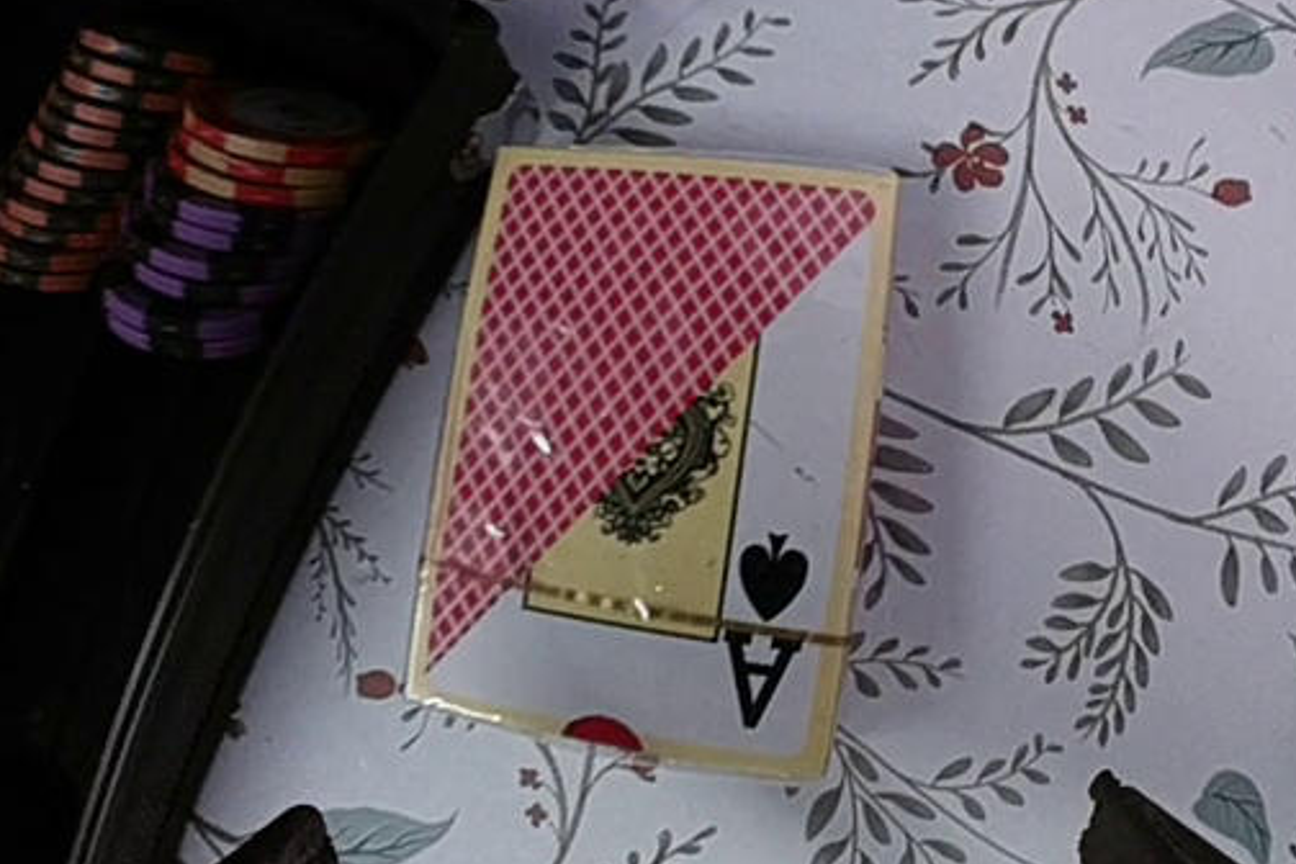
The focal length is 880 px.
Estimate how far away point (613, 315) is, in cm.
12.8
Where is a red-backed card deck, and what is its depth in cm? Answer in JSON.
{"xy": [636, 585], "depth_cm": 12.2}
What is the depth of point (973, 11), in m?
0.149
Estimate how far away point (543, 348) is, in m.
0.129
